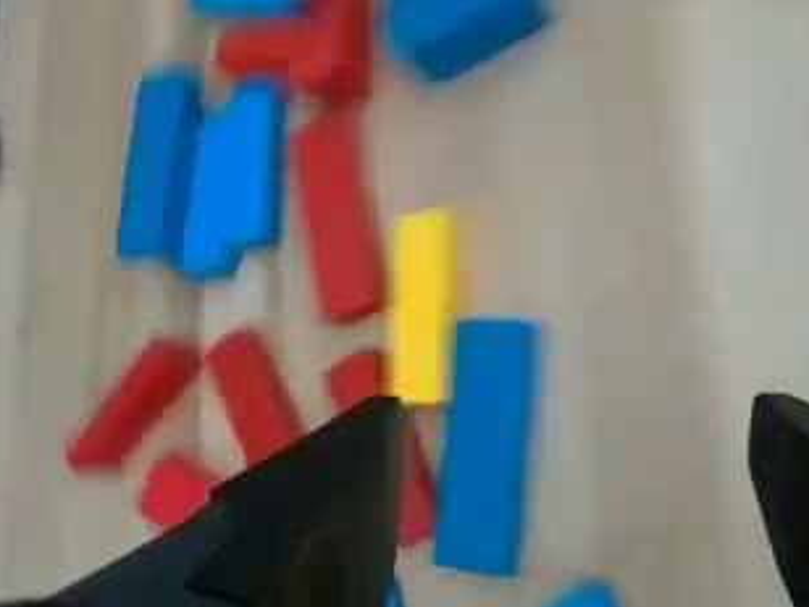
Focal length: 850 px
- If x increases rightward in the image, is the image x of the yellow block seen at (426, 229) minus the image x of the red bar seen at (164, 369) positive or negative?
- positive
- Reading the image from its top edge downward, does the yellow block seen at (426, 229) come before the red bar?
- yes
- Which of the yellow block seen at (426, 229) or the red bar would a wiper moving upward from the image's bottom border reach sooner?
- the red bar
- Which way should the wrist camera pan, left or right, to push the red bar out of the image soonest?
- right
